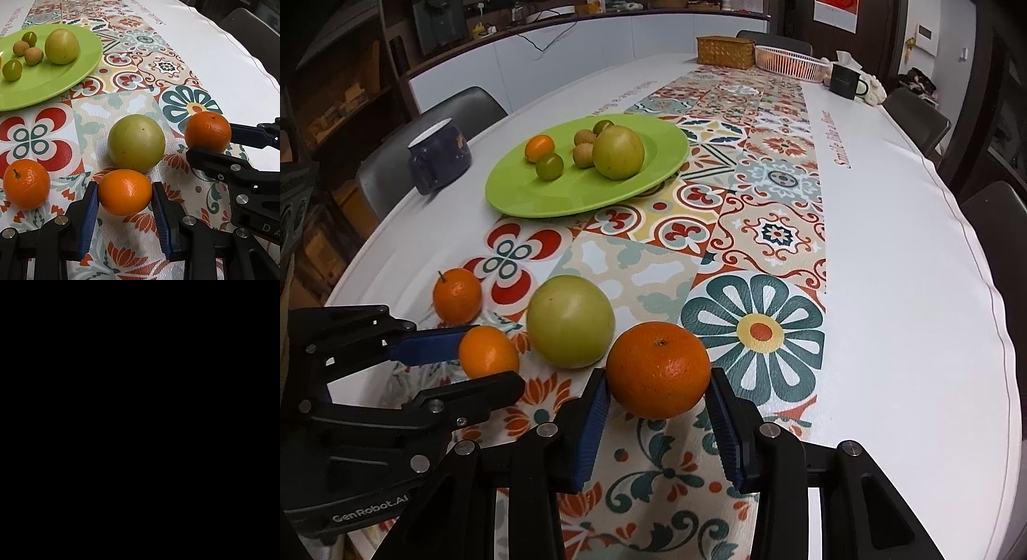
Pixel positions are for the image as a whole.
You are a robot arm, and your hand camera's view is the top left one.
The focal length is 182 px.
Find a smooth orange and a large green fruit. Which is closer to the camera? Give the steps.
Smooth orange: at (125, 192), depth ≈ 10.4 cm
Large green fruit: at (136, 142), depth ≈ 13.4 cm
Compare the depths: 10.4 < 13.4
Closer to the camera: smooth orange
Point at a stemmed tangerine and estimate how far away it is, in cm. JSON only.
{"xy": [26, 183], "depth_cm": 11.3}
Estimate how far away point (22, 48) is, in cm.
22.0
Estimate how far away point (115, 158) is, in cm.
14.3
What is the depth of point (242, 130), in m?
0.136
